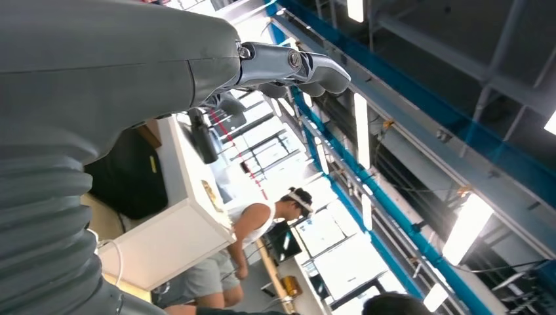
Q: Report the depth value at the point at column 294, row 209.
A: Depth: 186.1 centimeters.
